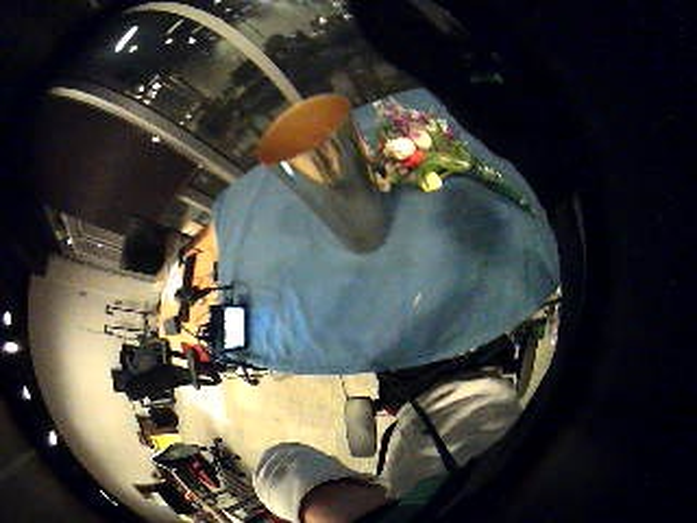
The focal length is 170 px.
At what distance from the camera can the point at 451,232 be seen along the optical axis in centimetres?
21.9
